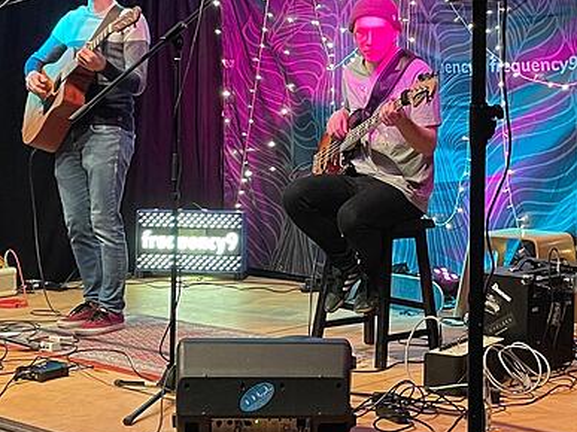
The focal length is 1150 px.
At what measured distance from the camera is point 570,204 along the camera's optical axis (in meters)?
5.60

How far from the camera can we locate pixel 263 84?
6.80 m

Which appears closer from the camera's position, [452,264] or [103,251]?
[103,251]

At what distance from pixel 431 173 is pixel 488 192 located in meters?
1.68

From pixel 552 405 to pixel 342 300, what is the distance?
1.09 metres

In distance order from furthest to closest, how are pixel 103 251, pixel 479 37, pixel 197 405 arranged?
pixel 103 251
pixel 197 405
pixel 479 37

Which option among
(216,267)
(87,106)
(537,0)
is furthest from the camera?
(216,267)

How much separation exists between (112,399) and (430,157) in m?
1.45

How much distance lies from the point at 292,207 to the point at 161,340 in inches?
28.4

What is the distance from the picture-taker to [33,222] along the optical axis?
6.89 m

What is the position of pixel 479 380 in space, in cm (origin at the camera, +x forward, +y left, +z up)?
(234, -38, -33)

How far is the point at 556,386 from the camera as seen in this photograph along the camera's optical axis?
12.7 feet

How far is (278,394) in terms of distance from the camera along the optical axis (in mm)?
2970

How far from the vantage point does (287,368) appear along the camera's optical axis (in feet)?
9.82

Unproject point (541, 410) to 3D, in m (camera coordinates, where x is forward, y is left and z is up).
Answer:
(3.54, -0.77, -0.59)

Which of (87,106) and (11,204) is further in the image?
(11,204)

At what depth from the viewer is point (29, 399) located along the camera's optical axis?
3541mm

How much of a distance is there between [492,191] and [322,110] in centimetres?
118

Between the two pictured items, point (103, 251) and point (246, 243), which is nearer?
point (103, 251)

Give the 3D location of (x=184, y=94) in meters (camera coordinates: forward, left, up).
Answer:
(7.06, 0.64, 0.75)

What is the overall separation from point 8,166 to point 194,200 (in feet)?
3.78

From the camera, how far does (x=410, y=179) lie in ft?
13.7

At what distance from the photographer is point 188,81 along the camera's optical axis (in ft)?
23.2
